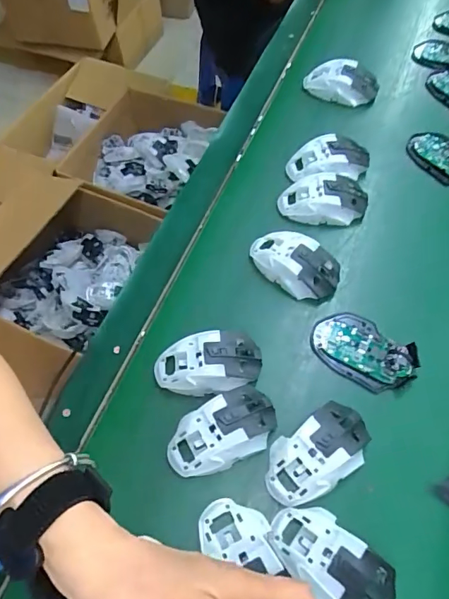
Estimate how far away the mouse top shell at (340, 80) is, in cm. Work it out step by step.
Endpoints: (306, 75), (377, 92)
Physical size: about 11.7 cm
Size in the image = sqrt((377 - 306)^2 + (92 - 75)^2) = 73 px
Focal length: about 470 px
Depth = focal length * physical size / size in the image = 470 * 11.7 / 73 = 75.3 cm
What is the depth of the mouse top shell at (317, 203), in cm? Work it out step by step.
Endpoints: (277, 199), (367, 204)
Physical size: about 12.1 cm
Size in the image = sqrt((367 - 277)^2 + (204 - 199)^2) = 90 px
Depth = focal length * physical size / size in the image = 470 * 12.1 / 90 = 63.2 cm
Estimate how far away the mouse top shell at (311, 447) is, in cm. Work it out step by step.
Endpoints: (267, 491), (363, 421)
Physical size: about 11.7 cm
Size in the image = sqrt((363 - 267)^2 + (491 - 421)^2) = 119 px
Depth = focal length * physical size / size in the image = 470 * 11.7 / 119 = 46.2 cm
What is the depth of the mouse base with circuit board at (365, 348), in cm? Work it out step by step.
Endpoints: (313, 326), (416, 377)
Physical size: about 12.9 cm
Size in the image = sqrt((416 - 313)^2 + (377 - 326)^2) = 115 px
Depth = focal length * physical size / size in the image = 470 * 12.9 / 115 = 52.7 cm
